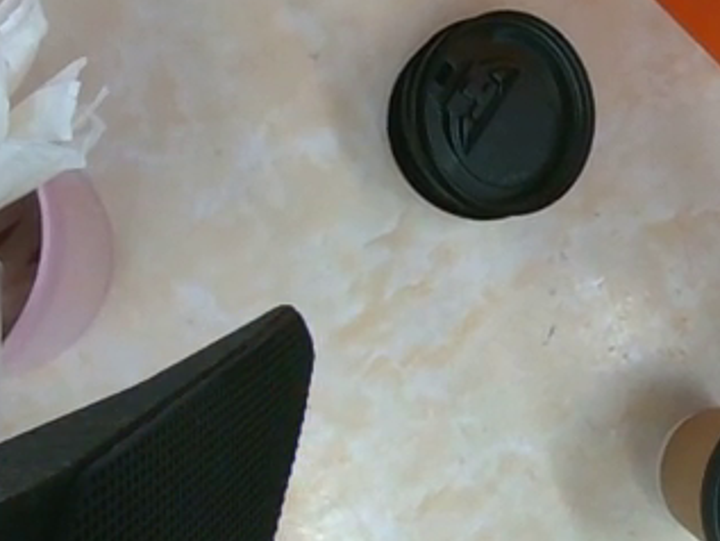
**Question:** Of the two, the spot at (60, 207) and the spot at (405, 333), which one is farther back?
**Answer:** spot at (405, 333)

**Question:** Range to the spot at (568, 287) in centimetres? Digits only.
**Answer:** 49.4

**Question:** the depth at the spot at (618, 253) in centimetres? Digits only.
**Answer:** 49.7

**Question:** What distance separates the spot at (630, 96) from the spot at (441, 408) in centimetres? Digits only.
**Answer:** 18.8

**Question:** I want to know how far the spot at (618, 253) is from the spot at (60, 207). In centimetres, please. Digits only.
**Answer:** 27.6

